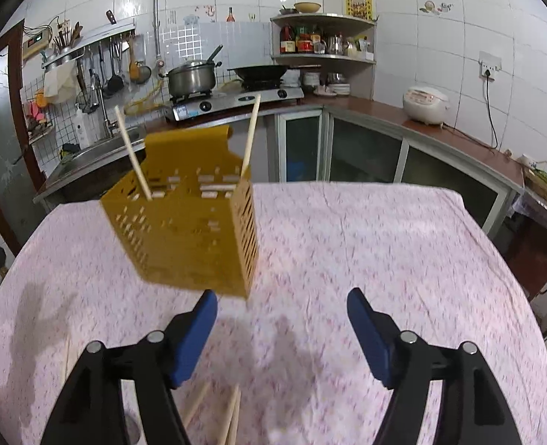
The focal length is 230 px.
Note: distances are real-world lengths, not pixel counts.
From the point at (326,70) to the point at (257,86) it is 30.8in.
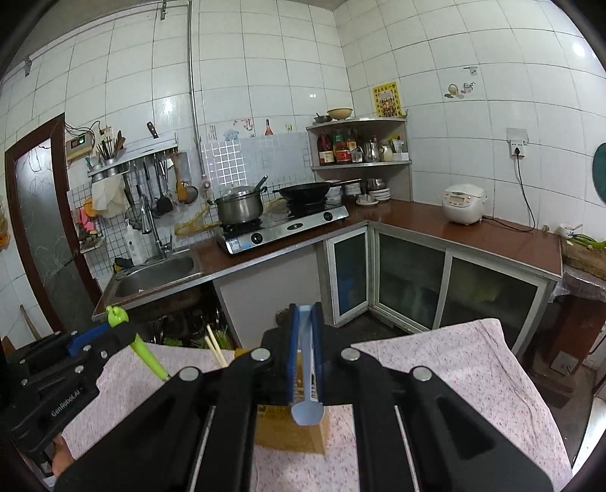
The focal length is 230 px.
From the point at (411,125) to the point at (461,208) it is 31.6in.
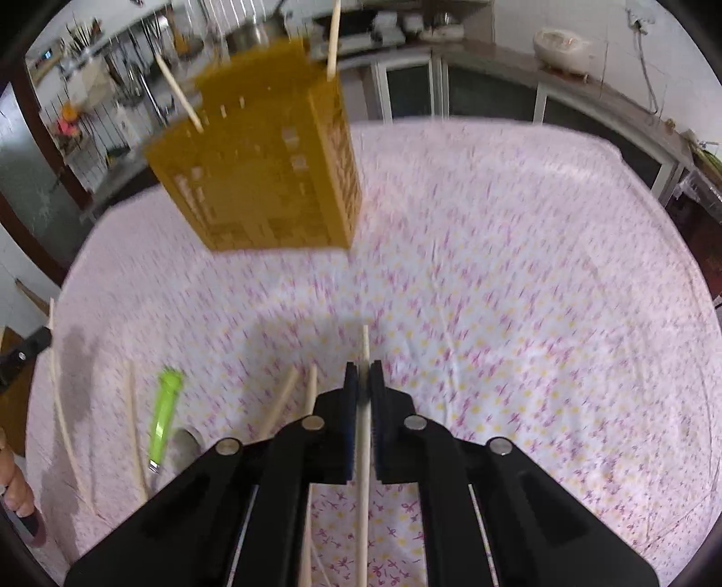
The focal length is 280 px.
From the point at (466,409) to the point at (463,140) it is 12.0in.
